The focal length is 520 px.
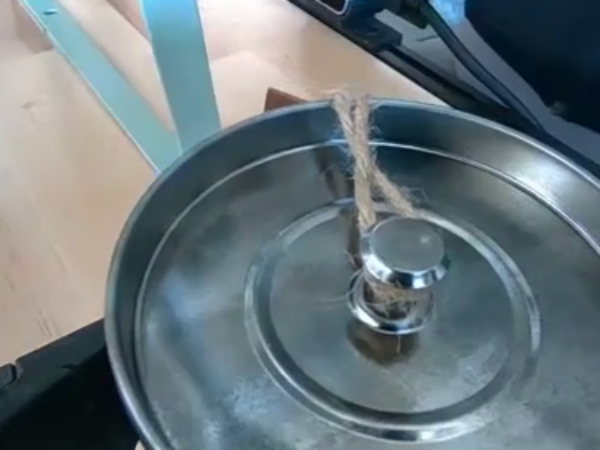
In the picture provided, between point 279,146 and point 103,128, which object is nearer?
point 279,146

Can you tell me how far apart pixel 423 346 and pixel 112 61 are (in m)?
0.268

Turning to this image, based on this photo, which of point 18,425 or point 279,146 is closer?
point 18,425

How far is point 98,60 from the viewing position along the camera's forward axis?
29.1 centimetres

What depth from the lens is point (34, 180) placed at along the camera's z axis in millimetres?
221

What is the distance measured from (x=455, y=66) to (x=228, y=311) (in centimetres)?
22.0

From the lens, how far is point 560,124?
0.422 meters

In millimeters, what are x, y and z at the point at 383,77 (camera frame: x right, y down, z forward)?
(43, -75, 267)

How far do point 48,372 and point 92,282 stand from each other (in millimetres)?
116

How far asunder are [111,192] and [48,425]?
0.525 feet

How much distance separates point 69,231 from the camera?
200 mm

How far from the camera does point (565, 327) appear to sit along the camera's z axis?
0.084 meters

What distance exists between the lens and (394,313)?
83mm

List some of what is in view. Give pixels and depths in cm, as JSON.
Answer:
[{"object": "holder", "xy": [402, 290], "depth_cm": 8.0}]

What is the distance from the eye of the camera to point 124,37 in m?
0.314

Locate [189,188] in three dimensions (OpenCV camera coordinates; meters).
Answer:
(-0.021, -0.007, 0.099)

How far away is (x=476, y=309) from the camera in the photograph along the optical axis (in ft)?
0.287

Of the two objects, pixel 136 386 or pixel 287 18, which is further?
pixel 287 18
